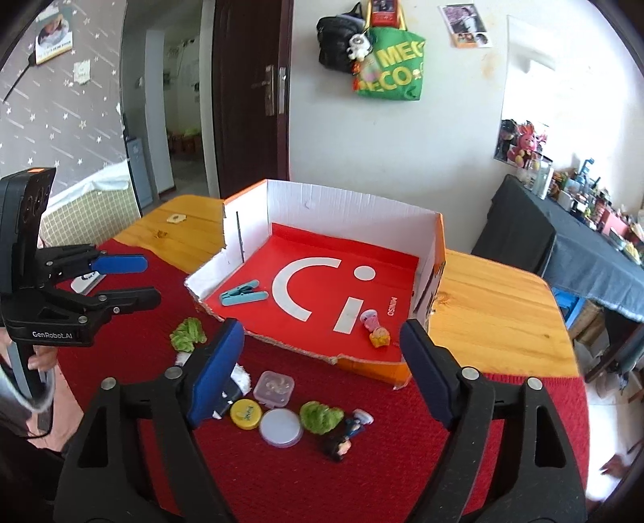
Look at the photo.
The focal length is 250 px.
**In this picture, how far from the camera is the white round lid at pixel 281,427? [cm]**
Its depth is about 18.1 centimeters.

**Estimate the true distance between the blue peg at pixel 244,297 and the dark-haired doll at pixel 342,441. [cm]**
My estimate is 20.7 centimeters.

**Need the farther of the point at 243,450 and the blue peg at pixel 244,297 from the camera.**
the blue peg at pixel 244,297

